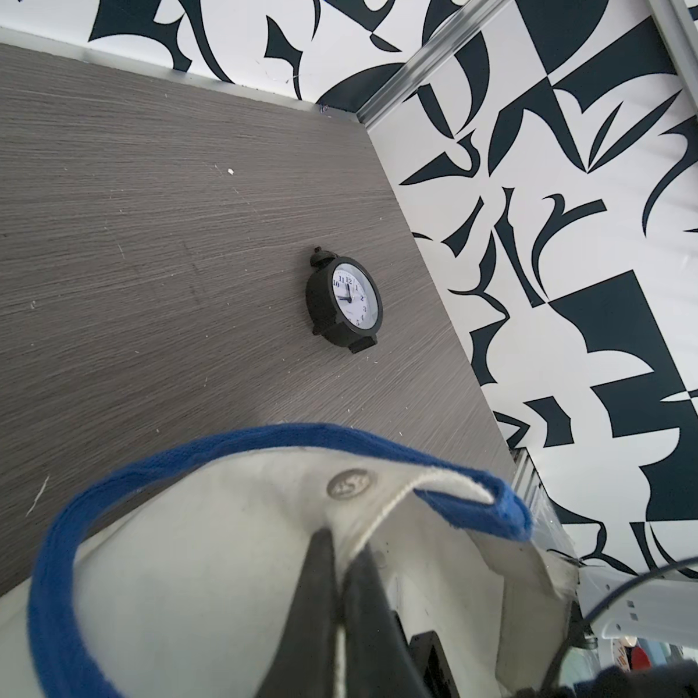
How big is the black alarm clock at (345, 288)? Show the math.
Physical span: about 10.9 cm
Edge pixels: (338, 345), (350, 258)
Apparent span = sqrt((350 - 338)^2 + (345 - 258)^2) = 88 px
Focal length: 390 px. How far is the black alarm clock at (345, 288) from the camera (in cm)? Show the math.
Depth = focal length * physical span / apparent span = 390 * 10.9 / 88 = 48.3 cm
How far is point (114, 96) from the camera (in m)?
0.39
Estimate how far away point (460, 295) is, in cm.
80.9
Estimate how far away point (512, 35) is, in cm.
64.8
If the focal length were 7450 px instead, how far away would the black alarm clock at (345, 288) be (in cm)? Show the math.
Depth = focal length * physical span / apparent span = 7450 * 10.9 / 88 = 922.8 cm
